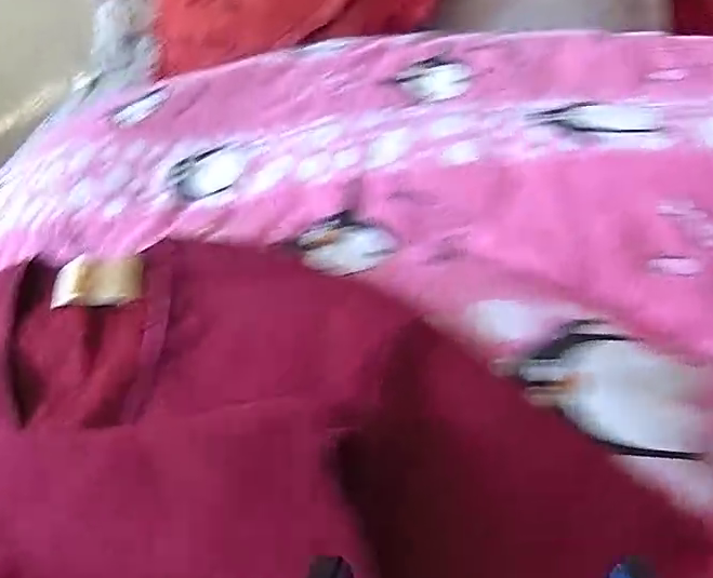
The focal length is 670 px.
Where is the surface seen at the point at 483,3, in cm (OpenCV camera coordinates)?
(11.0, -28.1, 59.9)

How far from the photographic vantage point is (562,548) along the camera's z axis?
14.7 centimetres

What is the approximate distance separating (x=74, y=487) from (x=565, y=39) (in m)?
0.31

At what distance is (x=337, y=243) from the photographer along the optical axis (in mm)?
249

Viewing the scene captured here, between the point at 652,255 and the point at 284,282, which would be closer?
the point at 652,255

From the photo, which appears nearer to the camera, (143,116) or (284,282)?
(284,282)

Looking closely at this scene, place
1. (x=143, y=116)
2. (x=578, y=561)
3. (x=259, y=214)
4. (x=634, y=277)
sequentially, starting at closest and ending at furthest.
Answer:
1. (x=578, y=561)
2. (x=634, y=277)
3. (x=259, y=214)
4. (x=143, y=116)

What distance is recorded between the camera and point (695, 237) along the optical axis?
0.20 m

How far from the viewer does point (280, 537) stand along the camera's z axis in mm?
179

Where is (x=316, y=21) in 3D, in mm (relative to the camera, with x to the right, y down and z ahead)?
(-46, -261, 612)

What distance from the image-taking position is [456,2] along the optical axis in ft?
1.97

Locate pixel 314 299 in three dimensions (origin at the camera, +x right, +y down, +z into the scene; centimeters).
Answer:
(-1.3, 0.3, 21.1)

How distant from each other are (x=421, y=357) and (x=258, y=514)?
6.7 cm

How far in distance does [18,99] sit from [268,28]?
1155 mm

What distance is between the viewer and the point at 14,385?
0.28 metres

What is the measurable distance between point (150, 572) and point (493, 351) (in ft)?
0.43

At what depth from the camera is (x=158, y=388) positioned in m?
0.24

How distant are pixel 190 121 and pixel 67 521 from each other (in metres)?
0.24

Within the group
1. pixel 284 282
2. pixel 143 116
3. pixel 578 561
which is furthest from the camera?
pixel 143 116

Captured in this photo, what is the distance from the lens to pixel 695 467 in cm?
14.9

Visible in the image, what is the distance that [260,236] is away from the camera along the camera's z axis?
270 mm

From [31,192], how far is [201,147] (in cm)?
12.1

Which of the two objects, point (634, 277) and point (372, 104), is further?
point (372, 104)
